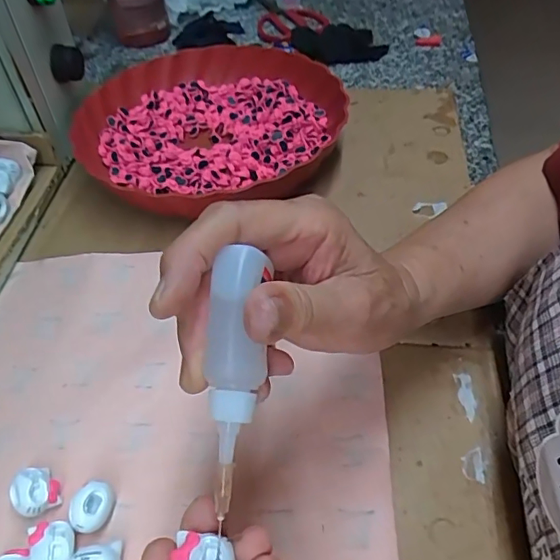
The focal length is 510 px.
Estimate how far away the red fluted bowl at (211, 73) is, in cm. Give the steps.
Endpoints: (76, 160), (348, 96)
Actual size ≈ 26.1 cm
Apparent size = √((348 - 76)² + (160 - 96)²) = 279 px
Distance from the camera = focal length · actual size / apparent size = 510 · 26.1 / 279 = 47.7 cm
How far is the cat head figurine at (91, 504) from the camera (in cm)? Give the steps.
Endpoints: (92, 480), (92, 533)
Actual size ≈ 2.8 cm
Apparent size = 533 - 480 = 53 px
Distance from the camera = focal length · actual size / apparent size = 510 · 2.8 / 53 = 26.9 cm
